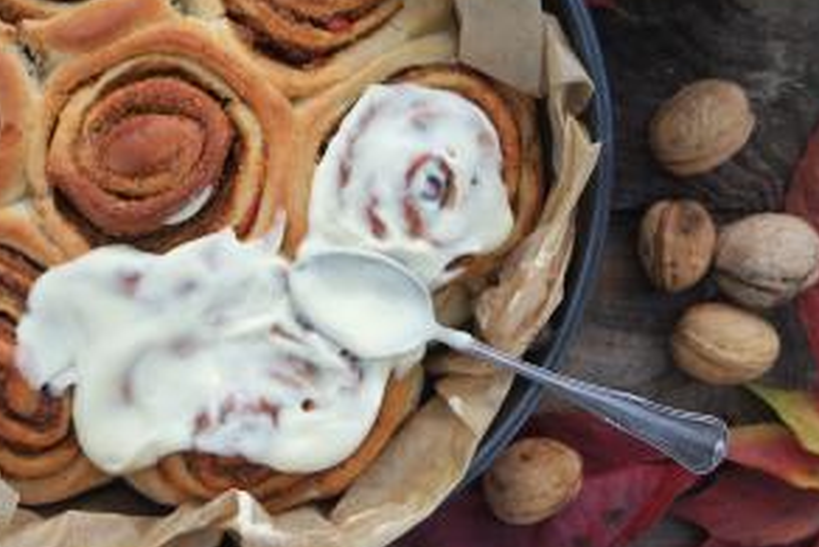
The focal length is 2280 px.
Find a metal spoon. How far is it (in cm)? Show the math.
Position in the image: (413, 329)
Opposite edges: (290, 273), (722, 453)
Apparent size = √((722 − 290)² + (453 − 273)²) = 468 px
Actual size ≈ 13.6 cm
Depth = focal length × actual size ÷ apparent size = 2280 × 13.6 ÷ 468 = 66.3 cm
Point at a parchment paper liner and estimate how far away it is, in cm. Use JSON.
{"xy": [489, 46], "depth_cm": 67.2}
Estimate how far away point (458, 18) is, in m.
0.685
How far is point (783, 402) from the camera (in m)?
0.734
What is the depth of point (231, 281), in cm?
65.9
